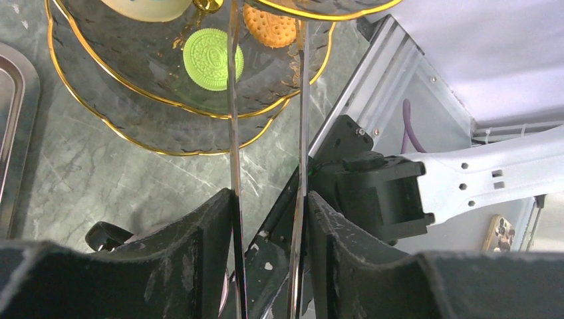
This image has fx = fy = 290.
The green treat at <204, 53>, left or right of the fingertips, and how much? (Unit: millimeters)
50 millimeters to the left
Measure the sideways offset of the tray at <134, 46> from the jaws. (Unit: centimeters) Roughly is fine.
9 centimeters to the left
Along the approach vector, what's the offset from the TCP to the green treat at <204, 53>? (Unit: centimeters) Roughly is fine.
11 centimeters
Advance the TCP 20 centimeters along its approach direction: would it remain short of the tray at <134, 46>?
No
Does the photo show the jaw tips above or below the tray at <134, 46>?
Below
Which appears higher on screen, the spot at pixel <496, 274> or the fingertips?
The fingertips
